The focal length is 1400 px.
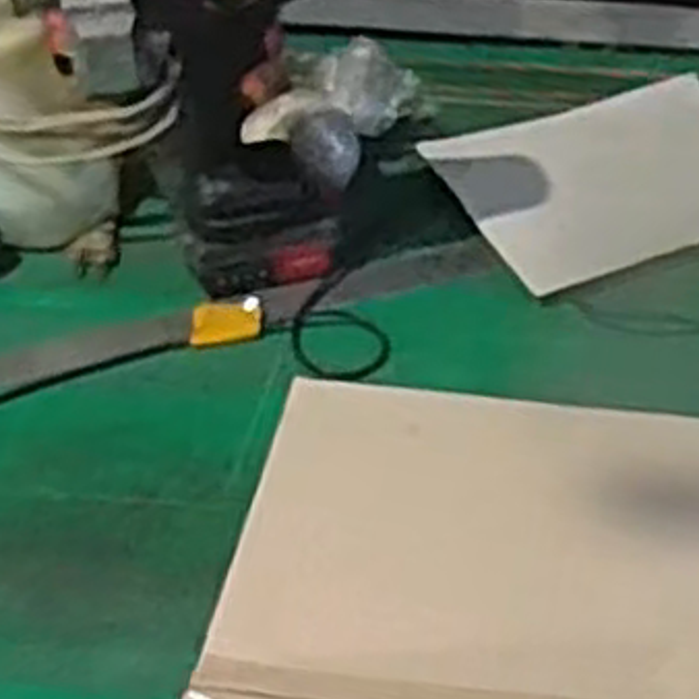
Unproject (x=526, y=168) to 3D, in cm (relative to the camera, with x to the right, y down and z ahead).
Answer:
(14.2, -14.5, 112.7)

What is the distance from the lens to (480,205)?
1.09 m

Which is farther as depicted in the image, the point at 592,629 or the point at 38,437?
the point at 38,437

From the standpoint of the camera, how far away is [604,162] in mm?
1123

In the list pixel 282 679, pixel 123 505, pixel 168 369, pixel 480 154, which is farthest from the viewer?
pixel 480 154

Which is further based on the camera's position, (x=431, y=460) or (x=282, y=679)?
(x=431, y=460)

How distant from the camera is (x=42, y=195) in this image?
3.561 ft

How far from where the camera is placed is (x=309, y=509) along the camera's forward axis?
0.87m

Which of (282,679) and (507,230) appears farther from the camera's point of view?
(507,230)

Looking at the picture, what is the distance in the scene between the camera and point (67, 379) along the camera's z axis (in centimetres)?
100.7

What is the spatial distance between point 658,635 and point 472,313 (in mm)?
312

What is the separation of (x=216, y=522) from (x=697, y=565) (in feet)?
0.98

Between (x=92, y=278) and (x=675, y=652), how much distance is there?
21.24 inches

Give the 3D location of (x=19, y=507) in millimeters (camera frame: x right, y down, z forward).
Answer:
(-207, 101, 903)

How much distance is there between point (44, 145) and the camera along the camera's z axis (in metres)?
1.08

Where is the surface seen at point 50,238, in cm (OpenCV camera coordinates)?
(-22.6, -8.3, 110.1)

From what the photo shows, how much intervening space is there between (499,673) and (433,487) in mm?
146

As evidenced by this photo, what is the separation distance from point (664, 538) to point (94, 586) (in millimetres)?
344

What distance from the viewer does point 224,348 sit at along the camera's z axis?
1004 mm

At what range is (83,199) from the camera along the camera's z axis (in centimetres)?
110.3

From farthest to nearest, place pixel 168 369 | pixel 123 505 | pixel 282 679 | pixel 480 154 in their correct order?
pixel 480 154 → pixel 168 369 → pixel 123 505 → pixel 282 679

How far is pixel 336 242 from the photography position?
3.450 feet

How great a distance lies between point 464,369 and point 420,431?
82 millimetres
